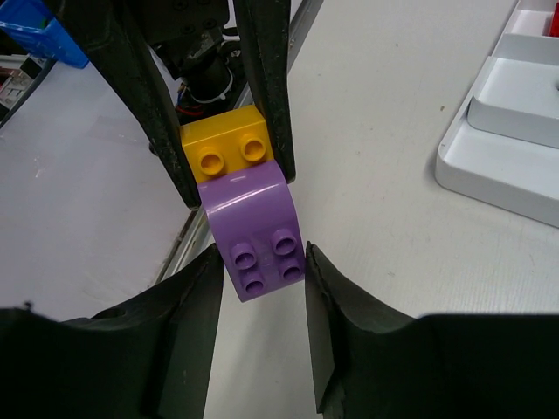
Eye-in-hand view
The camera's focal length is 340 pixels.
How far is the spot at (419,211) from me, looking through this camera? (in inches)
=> 13 inches.
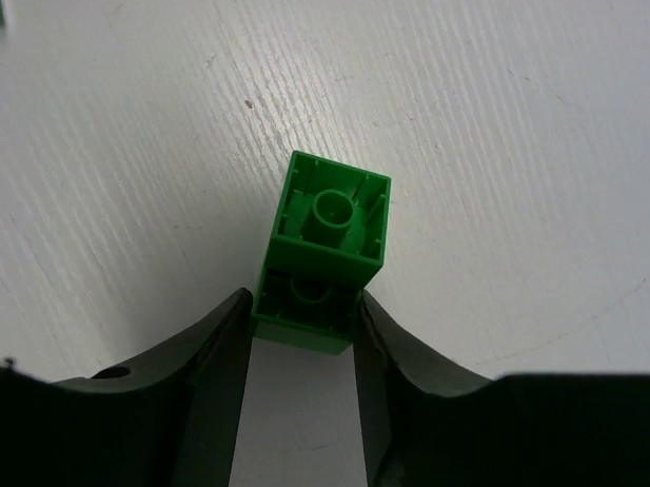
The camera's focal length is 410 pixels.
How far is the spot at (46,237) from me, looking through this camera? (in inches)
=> 6 inches.
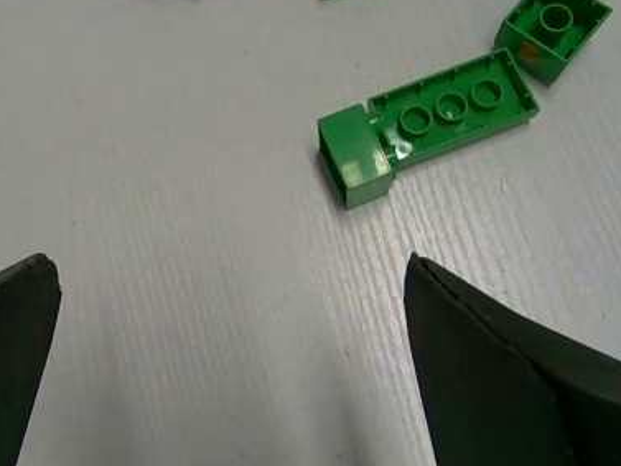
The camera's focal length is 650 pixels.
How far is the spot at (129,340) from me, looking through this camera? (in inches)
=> 11 inches.
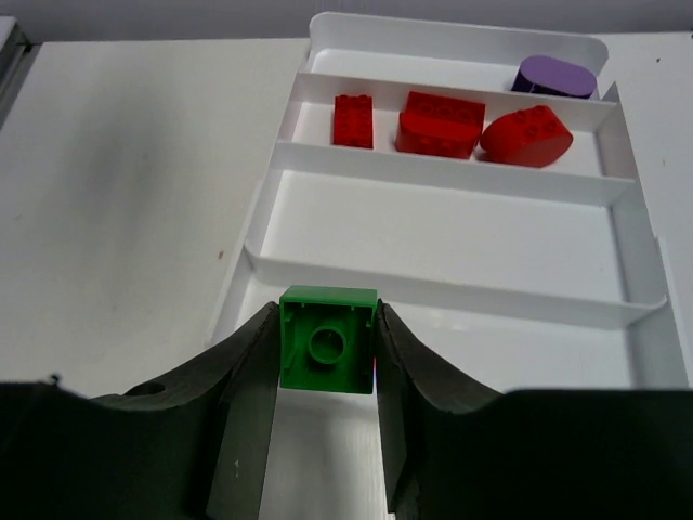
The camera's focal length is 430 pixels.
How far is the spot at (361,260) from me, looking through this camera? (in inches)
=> 12 inches.
